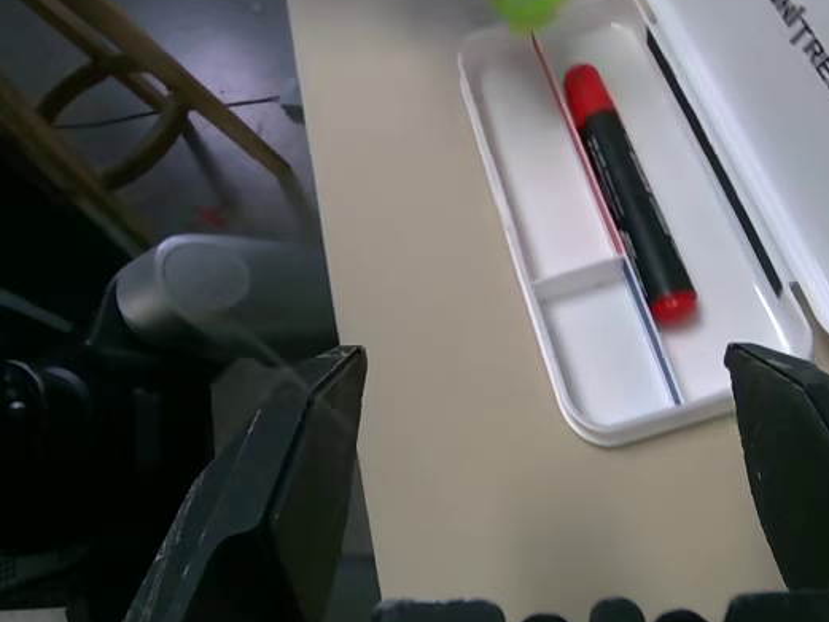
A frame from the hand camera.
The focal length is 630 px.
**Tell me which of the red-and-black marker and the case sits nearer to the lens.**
That's the case.

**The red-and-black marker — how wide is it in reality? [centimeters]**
Close to 1.7 cm.

